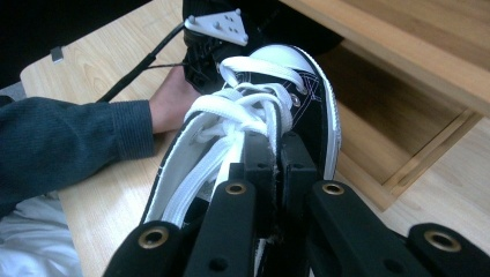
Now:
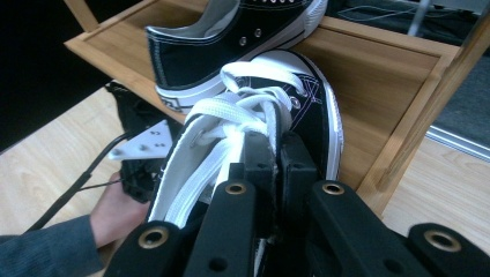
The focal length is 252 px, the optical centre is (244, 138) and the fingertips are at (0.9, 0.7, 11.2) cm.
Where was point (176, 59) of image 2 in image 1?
out of view
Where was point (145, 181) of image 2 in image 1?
[209, 71]
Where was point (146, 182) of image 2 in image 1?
[210, 73]
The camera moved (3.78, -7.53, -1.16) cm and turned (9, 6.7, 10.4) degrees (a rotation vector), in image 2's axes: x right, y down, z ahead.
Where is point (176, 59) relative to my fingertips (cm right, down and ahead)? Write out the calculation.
Match in image 1: out of view, so can't triangulate
Depth ≈ 20.4 cm
Right of the camera = (x - centre x) * depth / focal length = (176 - 244) * 20.4 / 252 = -5.5 cm
Down from the camera = (y - centre y) * depth / focal length = (59 - 138) * 20.4 / 252 = -6.4 cm
Offset = (right, down, depth) - fingertips = (-5.5, -6.4, 20.4) - (0.9, 0.7, 11.2) = (-6.4, -7.1, 9.2) cm
Between the fingers? no
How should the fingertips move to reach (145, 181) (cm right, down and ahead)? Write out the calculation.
Match in image 1: (209, 71)
Lens distortion: small
With the camera's turn undone = (209, 71) rotated by (-9, -6.7, -10.4) degrees = (172, 121)
Shift in y = 121 - 181 = -60 px
Pixels from centre = 121 - 138 = -17 px
Depth = (focal length * move down - pixels from centre * move ahead) / shift = (252 * (-7.53) - (-17) * (-1.16)) / (-60) = (-1897.56 - 19.72) / (-60) = -1917.28 / (-60) = 32.0 cm
Right of the camera ≈ -12.7 cm
Down from the camera ≈ 5.6 cm
Offset = (right, down, depth) - fingertips = (-12.7, 5.6, 32.0) - (0.9, 0.7, 11.2) = (-13.6, 4.9, 20.8) cm
Between the fingers? no
